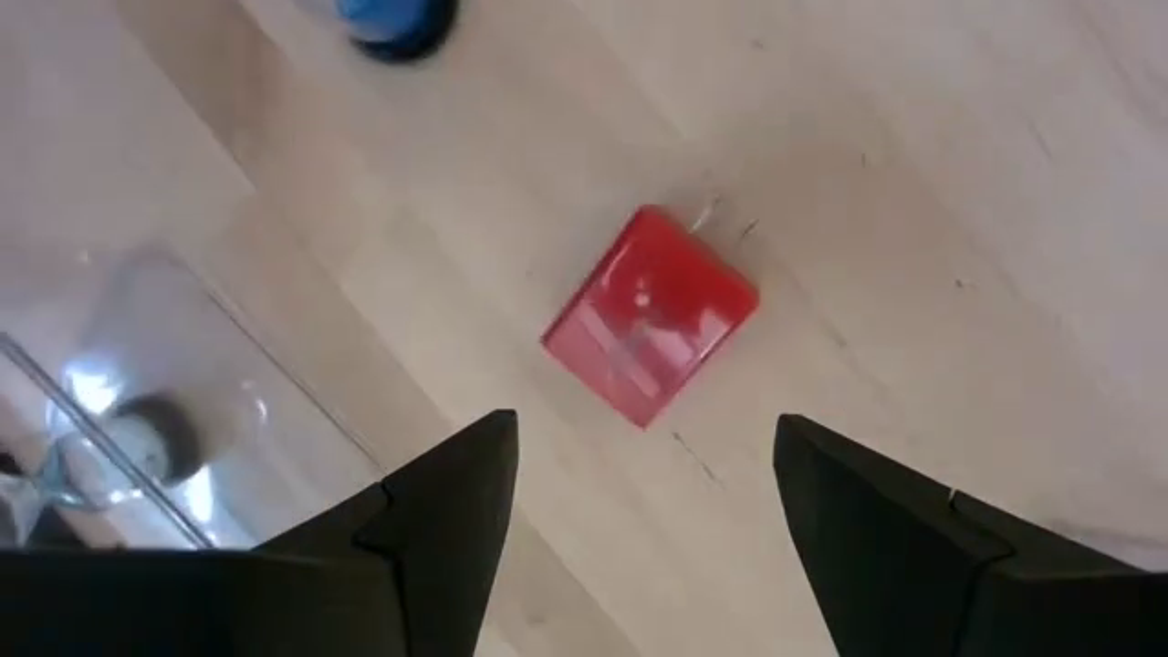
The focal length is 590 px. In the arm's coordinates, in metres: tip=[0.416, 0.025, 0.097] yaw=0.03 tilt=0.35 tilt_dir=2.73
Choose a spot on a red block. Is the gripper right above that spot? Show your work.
Red block: at (648, 338)
Going straight down, the gripper lands at: (701, 351)
Error right in the image ≈ -0.016 m
Error up in the image ≈ 0.003 m
Image right, in the arm's axes = (cos(yaw), sin(yaw)) = (cos(0.03), sin(0.03)) = (1.000, 0.030)
Image up, in the arm's axes = (-sin(yaw), cos(yaw)) = (-0.030, 1.000)
Move = error right · image right + error up · image up = -0.016 · (1.000, 0.030) + 0.003 · (-0.030, 1.000) = (-0.016, 0.003) m
Goal = tip + move = (0.416, 0.025) + (-0.016, 0.003) = (0.400, 0.028) m
Length of the move = √((-0.016)² + 0.003²) = 0.016 m
Lined up (within 0.02 m)? 0.016 < 0.02, so yes
